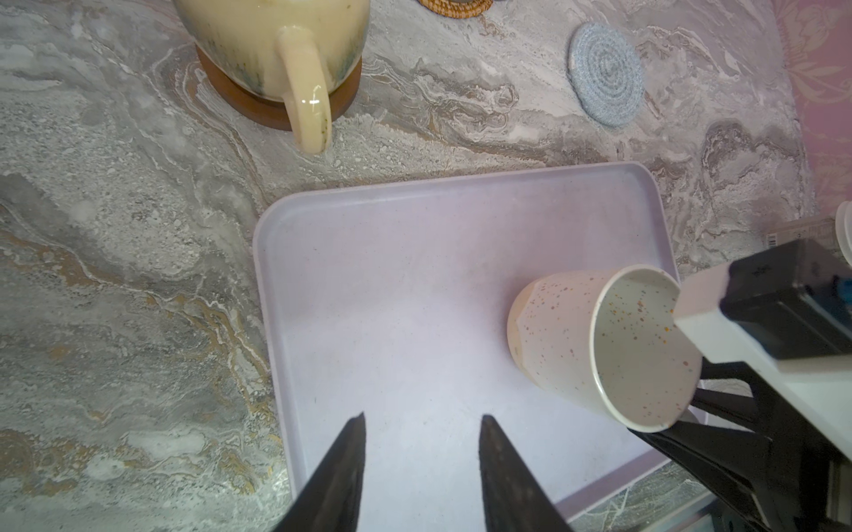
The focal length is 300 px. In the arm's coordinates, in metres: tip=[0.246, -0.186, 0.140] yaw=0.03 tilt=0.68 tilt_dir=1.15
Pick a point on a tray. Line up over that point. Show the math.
Tray: pixel (395, 270)
Where the gripper would land: (365, 360)
Gap right in the picture ≈ 0.021 m
Gap up in the picture ≈ 0.060 m
Picture right, in the arm's axes = (cos(yaw), sin(yaw)) = (cos(0.03), sin(0.03)) = (1.000, 0.030)
Picture up, in the arm's axes = (-sin(yaw), cos(yaw)) = (-0.030, 1.000)
Move = gap right * picture right + gap up * picture up = 0.021 * (1.000, 0.030) + 0.060 * (-0.030, 1.000) = (0.019, 0.061) m
Target = tip + move = (0.246, -0.186) + (0.019, 0.061) = (0.265, -0.125) m
Distance to move = sqrt(0.019^2 + 0.061^2) = 0.064 m
Lined up already (within 0.02 m)? 0.064 >= 0.02, so no
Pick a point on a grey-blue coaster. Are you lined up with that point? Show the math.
Grey-blue coaster: pixel (605, 67)
Where the gripper would land: (365, 360)
Gap right in the picture ≈ 0.247 m
Gap up in the picture ≈ 0.271 m
Picture right, in the arm's axes = (cos(yaw), sin(yaw)) = (cos(0.03), sin(0.03)) = (1.000, 0.030)
Picture up, in the arm's axes = (-sin(yaw), cos(yaw)) = (-0.030, 1.000)
Move = gap right * picture right + gap up * picture up = 0.247 * (1.000, 0.030) + 0.271 * (-0.030, 1.000) = (0.239, 0.278) m
Target = tip + move = (0.246, -0.186) + (0.239, 0.278) = (0.485, 0.092) m
Distance to move = sqrt(0.239^2 + 0.278^2) = 0.367 m
Lined up (within 0.02 m)? 0.367 >= 0.02, so no
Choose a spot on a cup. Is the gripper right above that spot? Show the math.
Cup: pixel (593, 309)
Where the gripper would land: (365, 360)
Gap right in the picture ≈ 0.114 m
Gap up in the picture ≈ 0.034 m
Picture right, in the arm's axes = (cos(yaw), sin(yaw)) = (cos(0.03), sin(0.03)) = (1.000, 0.030)
Picture up, in the arm's axes = (-sin(yaw), cos(yaw)) = (-0.030, 1.000)
Move = gap right * picture right + gap up * picture up = 0.114 * (1.000, 0.030) + 0.034 * (-0.030, 1.000) = (0.113, 0.037) m
Target = tip + move = (0.246, -0.186) + (0.113, 0.037) = (0.359, -0.149) m
Distance to move = sqrt(0.113^2 + 0.037^2) = 0.119 m
Lined up (within 0.02 m)? 0.119 >= 0.02, so no
